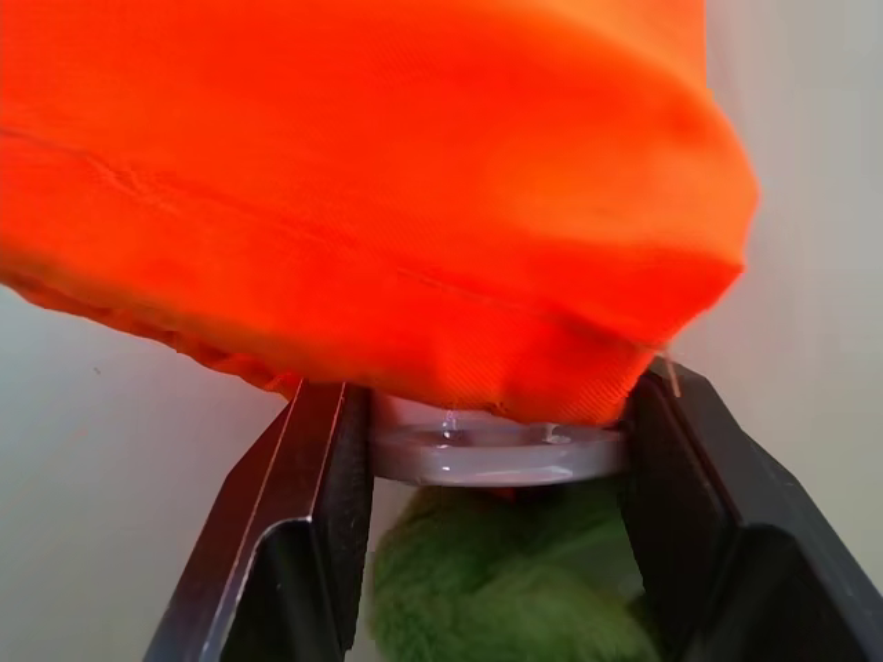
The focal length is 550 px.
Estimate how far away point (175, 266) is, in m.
0.066
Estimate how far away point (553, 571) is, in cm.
7.2
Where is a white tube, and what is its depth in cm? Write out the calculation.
Location: (497, 453)
Opposite edges: (372, 437), (614, 472)
Size in the image = √((614 - 372)² + (472 - 437)²) = 245 px
Physical size ≈ 3.0 cm
Depth = focal length · physical size / size in the image = 550 · 3.0 / 245 = 6.7 cm
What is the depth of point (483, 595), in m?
0.072
